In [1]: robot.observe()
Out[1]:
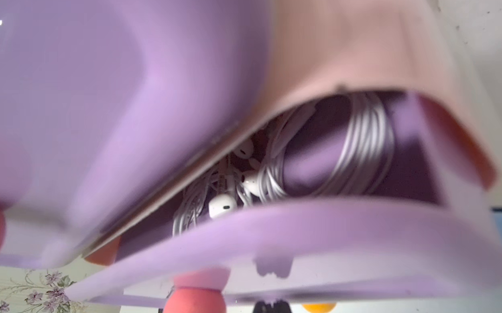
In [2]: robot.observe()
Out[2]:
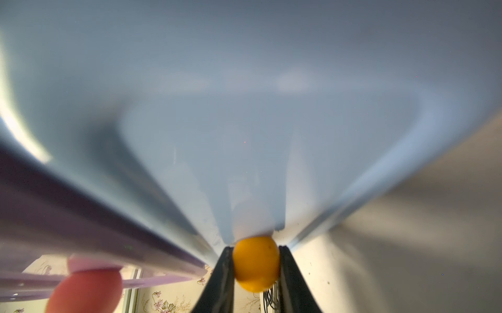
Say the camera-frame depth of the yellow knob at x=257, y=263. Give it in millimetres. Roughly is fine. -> 83 millimetres
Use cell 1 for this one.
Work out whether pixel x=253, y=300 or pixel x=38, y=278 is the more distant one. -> pixel x=38, y=278
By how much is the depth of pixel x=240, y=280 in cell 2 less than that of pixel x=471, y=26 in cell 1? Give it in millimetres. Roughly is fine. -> 88 millimetres
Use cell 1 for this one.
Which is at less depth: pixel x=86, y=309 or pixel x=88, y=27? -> pixel x=88, y=27
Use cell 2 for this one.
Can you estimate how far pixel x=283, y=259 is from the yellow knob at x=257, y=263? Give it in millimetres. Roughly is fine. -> 13 millimetres
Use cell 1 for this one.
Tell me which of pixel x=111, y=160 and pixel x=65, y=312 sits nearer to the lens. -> pixel x=111, y=160
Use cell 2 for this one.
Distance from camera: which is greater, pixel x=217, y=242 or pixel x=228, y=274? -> pixel x=217, y=242
